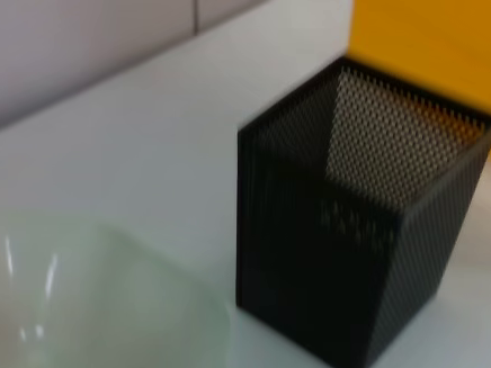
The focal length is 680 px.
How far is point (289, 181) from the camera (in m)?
0.25
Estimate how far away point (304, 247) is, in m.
0.27
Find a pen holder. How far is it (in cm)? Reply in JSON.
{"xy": [360, 169], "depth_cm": 31.6}
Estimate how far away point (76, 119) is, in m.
0.44
